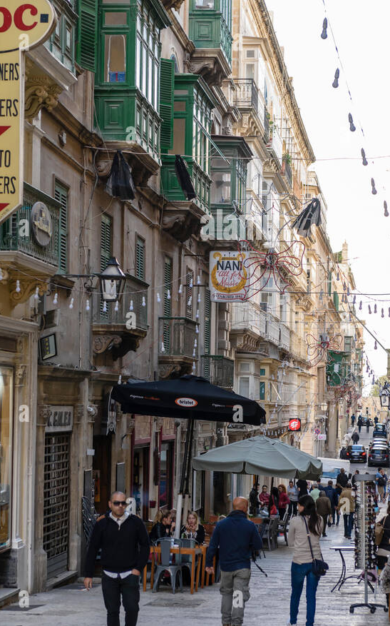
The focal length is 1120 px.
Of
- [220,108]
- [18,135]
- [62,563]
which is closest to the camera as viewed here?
[18,135]

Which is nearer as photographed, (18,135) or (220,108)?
(18,135)

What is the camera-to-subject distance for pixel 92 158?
21.0 m

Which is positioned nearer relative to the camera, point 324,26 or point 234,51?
point 324,26

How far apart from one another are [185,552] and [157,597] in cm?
92

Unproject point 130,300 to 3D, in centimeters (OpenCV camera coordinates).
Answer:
(-131, -25, 2305)

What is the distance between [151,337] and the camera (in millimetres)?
27398

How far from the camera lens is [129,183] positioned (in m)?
21.4

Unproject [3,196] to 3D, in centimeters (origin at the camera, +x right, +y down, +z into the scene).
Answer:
(-216, -132, 1277)

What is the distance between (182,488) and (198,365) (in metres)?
14.9

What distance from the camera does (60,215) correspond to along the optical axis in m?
19.1

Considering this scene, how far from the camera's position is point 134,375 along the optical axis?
2510 centimetres

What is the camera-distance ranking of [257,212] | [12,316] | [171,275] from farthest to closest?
[257,212], [171,275], [12,316]

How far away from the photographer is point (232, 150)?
118 feet

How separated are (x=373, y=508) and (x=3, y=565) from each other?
216 inches

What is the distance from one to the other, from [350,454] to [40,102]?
6443cm

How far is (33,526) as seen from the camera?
17.0 m

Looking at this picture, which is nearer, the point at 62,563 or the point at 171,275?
the point at 62,563

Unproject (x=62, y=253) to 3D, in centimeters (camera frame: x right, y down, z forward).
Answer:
(-226, -101, 1919)

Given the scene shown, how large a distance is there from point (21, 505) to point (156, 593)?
249 cm

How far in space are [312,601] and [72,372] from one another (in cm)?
731

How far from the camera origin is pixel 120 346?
2261cm

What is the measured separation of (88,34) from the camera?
2032cm
